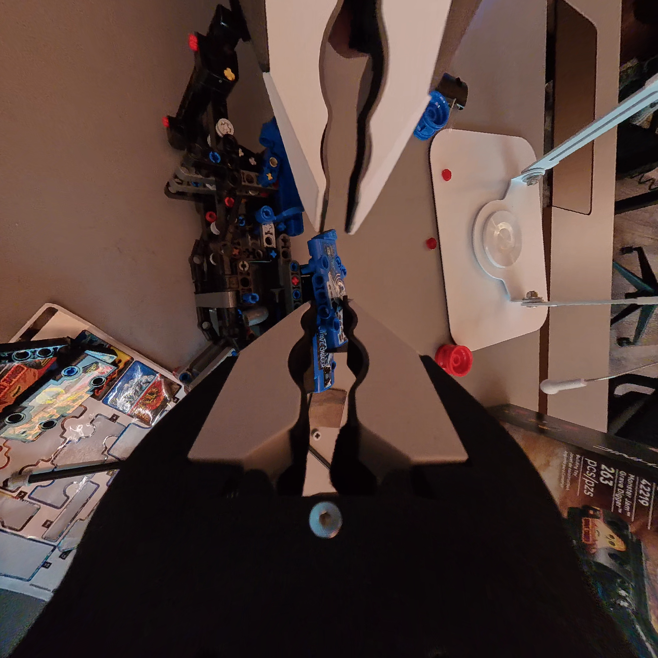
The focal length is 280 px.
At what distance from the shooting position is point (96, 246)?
0.168 meters

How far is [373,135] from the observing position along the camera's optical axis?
0.116 metres

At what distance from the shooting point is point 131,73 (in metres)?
0.172

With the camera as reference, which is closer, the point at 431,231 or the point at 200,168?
the point at 200,168

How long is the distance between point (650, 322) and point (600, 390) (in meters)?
2.664

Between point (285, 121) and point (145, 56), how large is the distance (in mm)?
148

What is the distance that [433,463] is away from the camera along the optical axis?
0.206ft

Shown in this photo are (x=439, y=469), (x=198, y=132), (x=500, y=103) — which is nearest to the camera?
(x=439, y=469)

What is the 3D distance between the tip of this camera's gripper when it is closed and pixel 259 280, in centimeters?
4.4

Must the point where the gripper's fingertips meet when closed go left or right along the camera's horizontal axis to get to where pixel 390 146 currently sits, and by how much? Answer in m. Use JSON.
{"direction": "right", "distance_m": 0.026}

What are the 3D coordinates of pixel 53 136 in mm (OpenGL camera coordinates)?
(-158, 110, -159)

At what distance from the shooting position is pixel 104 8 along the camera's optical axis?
0.166 metres

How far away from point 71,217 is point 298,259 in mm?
141

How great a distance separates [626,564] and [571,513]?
3.5 cm

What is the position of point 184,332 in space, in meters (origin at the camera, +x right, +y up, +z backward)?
(-0.099, -0.002, -0.190)

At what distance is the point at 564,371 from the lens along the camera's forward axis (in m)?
0.379

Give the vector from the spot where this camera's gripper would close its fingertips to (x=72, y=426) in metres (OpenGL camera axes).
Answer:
(-0.155, -0.073, -0.014)

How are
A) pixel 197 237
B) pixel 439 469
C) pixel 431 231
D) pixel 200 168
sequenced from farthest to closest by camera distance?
pixel 431 231 → pixel 197 237 → pixel 200 168 → pixel 439 469

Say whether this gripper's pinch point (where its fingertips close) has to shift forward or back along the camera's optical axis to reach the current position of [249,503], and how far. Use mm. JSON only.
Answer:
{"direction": "back", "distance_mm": 101}

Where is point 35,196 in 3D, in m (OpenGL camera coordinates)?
(-0.166, 0.075, -0.156)

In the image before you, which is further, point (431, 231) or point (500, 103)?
point (500, 103)

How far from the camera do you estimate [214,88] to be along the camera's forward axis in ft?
0.457

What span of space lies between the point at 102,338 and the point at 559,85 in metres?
0.565

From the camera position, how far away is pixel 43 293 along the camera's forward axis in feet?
0.523

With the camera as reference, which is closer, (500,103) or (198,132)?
(198,132)

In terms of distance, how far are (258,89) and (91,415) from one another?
25.0 cm

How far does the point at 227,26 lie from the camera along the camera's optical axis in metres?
0.123
